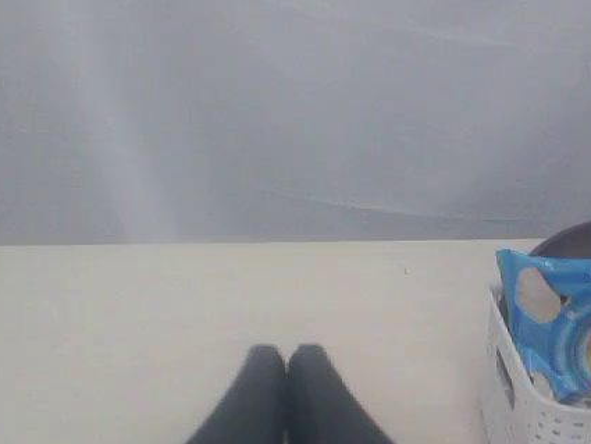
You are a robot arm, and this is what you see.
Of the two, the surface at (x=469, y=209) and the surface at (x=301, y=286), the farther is the surface at (x=469, y=209).
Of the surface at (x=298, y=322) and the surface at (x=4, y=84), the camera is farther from the surface at (x=4, y=84).
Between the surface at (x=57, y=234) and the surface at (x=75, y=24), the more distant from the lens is the surface at (x=57, y=234).
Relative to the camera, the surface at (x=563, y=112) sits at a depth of 780 millimeters.
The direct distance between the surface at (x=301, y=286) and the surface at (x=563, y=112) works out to 374 millimeters.
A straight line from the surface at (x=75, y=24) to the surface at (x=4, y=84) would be 96 millimeters long.
